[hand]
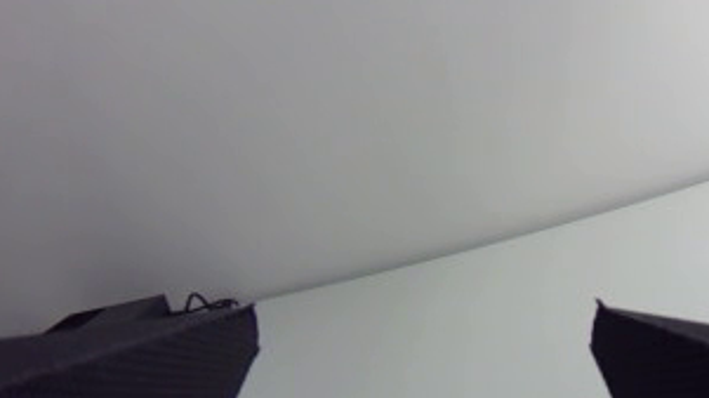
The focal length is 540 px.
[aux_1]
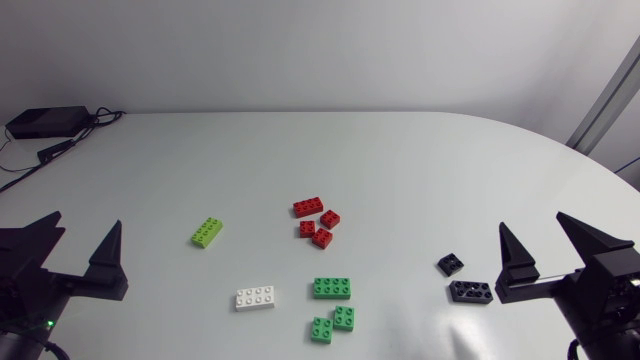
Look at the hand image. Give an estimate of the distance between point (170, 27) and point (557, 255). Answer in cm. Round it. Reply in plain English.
Close to 66 centimetres.
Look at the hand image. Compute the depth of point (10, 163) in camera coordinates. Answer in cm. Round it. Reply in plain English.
88 centimetres, roughly.
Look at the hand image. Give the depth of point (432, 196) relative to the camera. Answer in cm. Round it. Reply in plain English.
Maybe 78 centimetres.
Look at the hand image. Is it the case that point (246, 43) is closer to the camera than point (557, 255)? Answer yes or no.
no
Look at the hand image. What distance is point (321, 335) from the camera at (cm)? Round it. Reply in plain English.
Its depth is about 65 centimetres.
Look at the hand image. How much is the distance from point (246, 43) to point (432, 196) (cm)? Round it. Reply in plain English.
36 centimetres or so.
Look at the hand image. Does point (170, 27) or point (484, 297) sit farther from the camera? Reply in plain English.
Point (170, 27).
